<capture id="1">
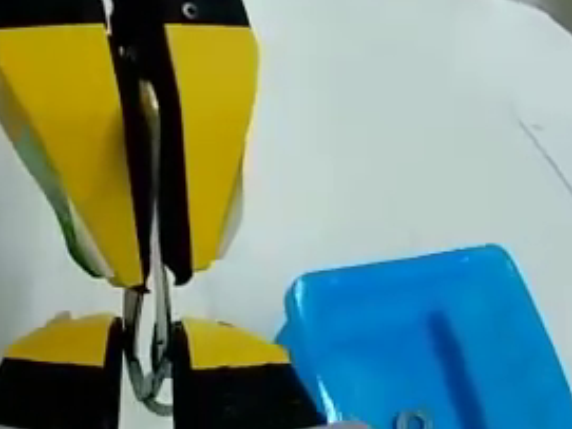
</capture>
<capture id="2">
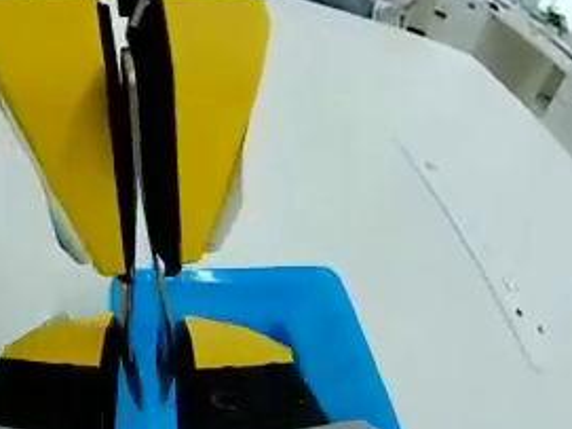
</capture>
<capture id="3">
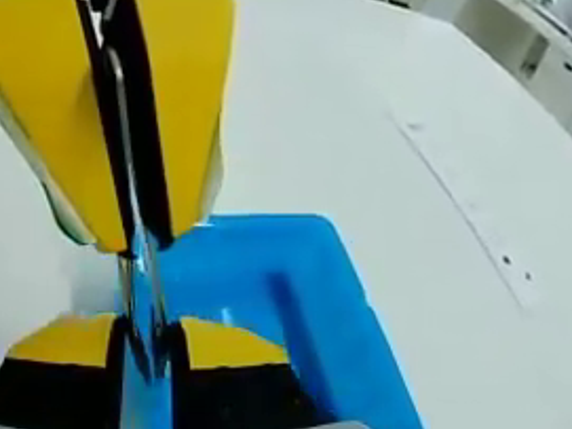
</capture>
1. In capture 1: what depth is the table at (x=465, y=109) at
41.0 cm
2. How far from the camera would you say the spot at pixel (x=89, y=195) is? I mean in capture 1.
6.7 cm
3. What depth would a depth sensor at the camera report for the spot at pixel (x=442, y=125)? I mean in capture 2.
61.8 cm
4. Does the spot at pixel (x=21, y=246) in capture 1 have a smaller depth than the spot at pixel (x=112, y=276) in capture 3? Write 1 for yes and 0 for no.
1
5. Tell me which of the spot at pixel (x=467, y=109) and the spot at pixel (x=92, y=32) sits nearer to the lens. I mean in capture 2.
the spot at pixel (x=92, y=32)
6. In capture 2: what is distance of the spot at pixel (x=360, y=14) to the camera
208.1 cm
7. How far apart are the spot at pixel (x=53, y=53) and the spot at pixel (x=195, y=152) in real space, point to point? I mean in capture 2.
2.8 cm
